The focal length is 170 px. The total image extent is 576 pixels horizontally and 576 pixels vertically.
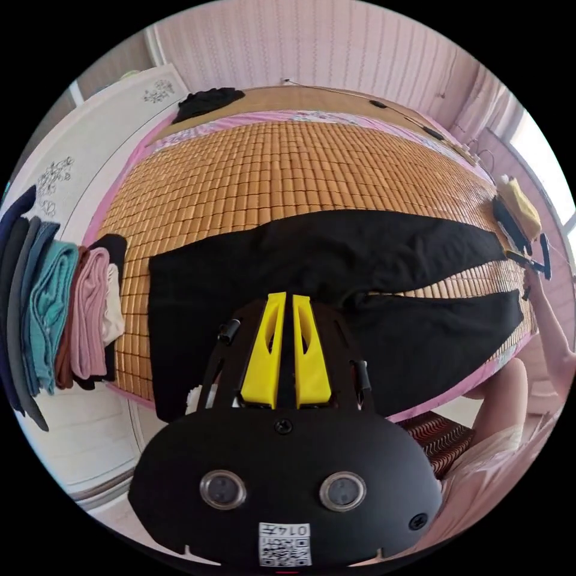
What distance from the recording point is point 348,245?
0.905 feet

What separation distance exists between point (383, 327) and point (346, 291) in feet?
0.27

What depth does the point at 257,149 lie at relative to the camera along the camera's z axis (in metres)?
0.38

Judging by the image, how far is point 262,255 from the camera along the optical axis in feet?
0.88

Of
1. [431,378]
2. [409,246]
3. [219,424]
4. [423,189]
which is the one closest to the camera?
[219,424]

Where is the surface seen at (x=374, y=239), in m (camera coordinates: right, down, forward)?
(0.159, -0.100, 0.282)

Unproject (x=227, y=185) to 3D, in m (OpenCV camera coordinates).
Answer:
(-0.148, -0.257, 0.336)

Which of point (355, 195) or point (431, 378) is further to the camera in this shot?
point (355, 195)

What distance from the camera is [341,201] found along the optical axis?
0.32 metres

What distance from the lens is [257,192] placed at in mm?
325

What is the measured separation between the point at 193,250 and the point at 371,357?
353 millimetres

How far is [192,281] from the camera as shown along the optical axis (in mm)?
261

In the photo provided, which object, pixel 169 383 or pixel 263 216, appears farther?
pixel 263 216

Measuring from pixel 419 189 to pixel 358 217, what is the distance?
0.943 ft

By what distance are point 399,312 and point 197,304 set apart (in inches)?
13.05

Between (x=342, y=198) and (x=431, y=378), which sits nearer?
(x=431, y=378)

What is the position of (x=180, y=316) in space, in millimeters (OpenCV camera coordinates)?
(-181, 38, 245)

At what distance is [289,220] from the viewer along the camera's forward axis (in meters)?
0.29

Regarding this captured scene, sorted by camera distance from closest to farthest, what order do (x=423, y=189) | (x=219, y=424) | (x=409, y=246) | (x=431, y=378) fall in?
(x=219, y=424) → (x=431, y=378) → (x=409, y=246) → (x=423, y=189)

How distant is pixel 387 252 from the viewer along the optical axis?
0.903 feet

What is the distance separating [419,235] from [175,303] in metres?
0.50

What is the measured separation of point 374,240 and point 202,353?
35.2 cm

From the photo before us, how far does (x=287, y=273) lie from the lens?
0.859 ft
